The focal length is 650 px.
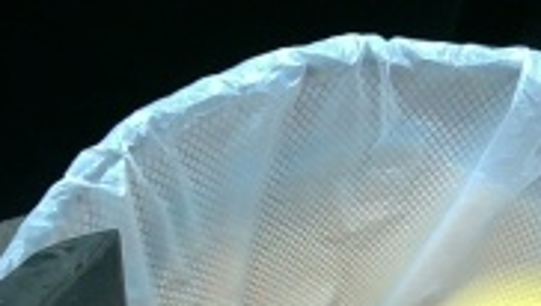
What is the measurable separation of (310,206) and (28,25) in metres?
0.995

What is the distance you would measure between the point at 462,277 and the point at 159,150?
0.472ft

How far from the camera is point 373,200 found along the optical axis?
0.270 m

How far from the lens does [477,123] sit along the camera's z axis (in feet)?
0.805

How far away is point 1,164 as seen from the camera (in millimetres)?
1277

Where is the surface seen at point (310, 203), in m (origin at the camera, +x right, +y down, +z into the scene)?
(0.017, 0.021, 0.268)

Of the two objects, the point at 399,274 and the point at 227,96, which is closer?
the point at 227,96

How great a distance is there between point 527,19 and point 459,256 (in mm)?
1522

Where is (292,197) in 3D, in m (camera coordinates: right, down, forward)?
(0.010, 0.019, 0.265)

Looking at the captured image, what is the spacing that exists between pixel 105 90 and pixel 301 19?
1.344 feet

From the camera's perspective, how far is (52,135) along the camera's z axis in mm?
1278

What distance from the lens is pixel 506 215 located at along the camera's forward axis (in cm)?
25.5

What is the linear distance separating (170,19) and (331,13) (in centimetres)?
33.4

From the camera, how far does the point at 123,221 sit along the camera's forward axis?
204mm

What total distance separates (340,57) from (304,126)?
2.9 cm

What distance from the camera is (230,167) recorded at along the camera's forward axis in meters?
0.242

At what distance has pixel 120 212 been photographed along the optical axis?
202 mm

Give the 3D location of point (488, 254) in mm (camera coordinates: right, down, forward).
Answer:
(93, 43, 264)

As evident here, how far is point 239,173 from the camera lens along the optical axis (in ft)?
0.809
